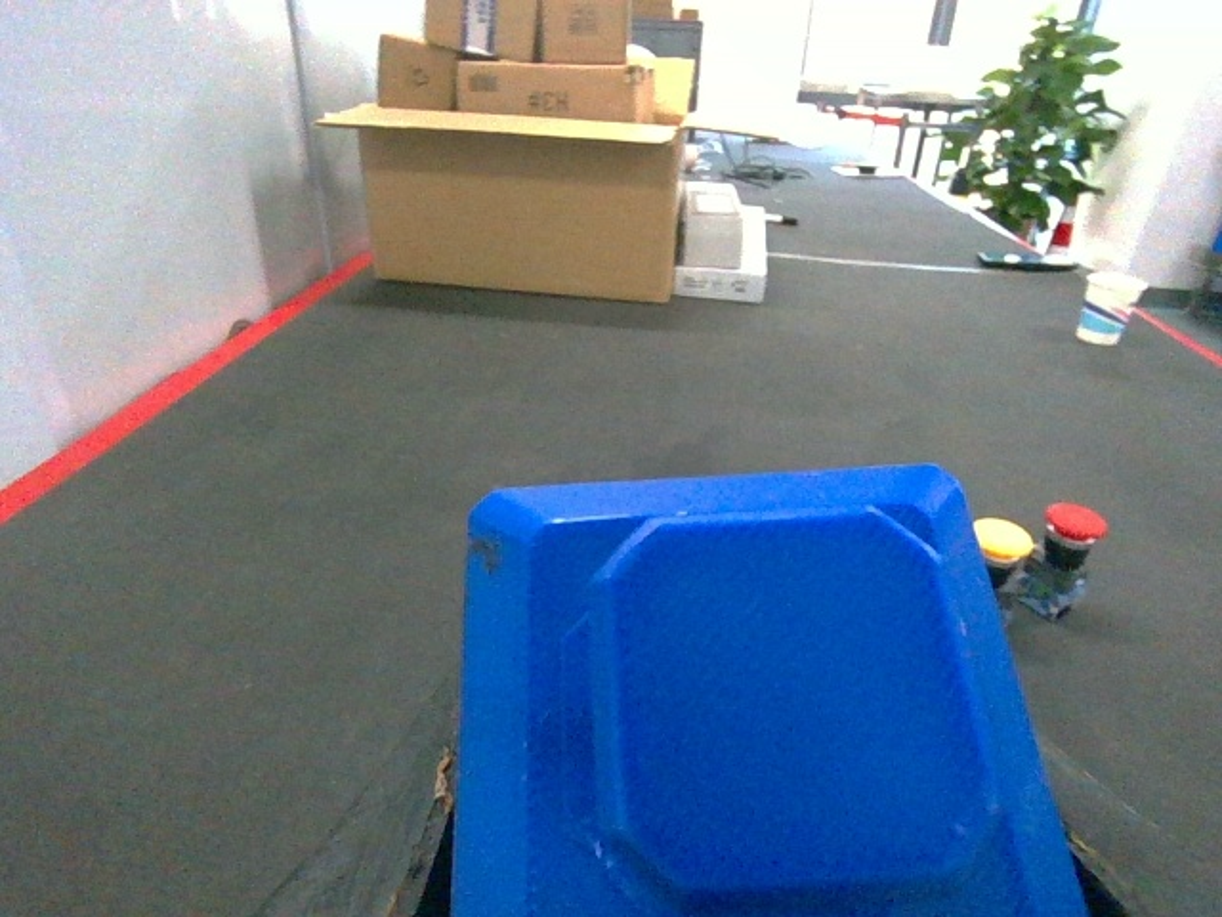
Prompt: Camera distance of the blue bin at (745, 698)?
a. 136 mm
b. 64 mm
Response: b.

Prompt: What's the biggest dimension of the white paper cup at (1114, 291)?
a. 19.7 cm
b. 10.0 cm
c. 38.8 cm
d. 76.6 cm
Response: b.

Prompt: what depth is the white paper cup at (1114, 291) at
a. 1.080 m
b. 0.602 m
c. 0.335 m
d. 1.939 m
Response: a.

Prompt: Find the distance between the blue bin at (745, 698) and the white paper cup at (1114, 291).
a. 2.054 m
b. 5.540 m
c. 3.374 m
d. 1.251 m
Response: d.

